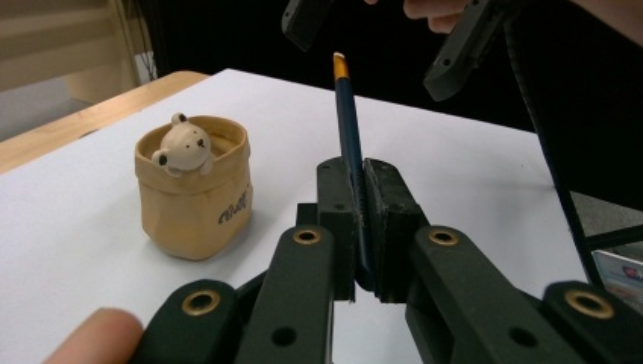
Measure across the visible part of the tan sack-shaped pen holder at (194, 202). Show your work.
Actual span ~ 7.4 cm
Edges: (140, 192), (250, 184)
Span in pixels = sqrt((250 - 140)**2 + (192 - 184)**2) = 110 px
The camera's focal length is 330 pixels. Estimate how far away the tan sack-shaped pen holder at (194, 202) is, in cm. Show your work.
Distance = focal length * actual span / span in pixels = 330 * 7.4 / 110 = 22.2 cm
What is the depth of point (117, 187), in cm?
29.8
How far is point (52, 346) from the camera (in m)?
0.18
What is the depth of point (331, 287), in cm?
6.1
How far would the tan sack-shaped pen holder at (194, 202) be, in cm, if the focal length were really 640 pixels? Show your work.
Distance = focal length * actual span / span in pixels = 640 * 7.4 / 110 = 43.1 cm
